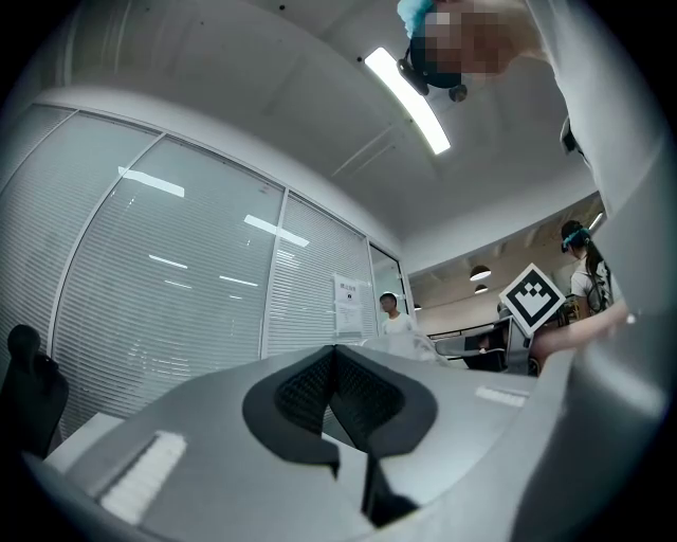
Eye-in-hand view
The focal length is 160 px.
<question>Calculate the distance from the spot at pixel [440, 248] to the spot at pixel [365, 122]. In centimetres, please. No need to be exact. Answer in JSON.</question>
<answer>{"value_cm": 216}</answer>
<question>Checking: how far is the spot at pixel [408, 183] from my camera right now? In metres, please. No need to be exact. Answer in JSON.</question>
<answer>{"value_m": 2.52}</answer>
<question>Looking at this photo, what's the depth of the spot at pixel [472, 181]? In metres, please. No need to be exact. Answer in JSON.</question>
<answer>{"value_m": 2.03}</answer>
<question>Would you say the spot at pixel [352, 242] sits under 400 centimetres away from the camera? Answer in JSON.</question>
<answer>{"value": true}</answer>
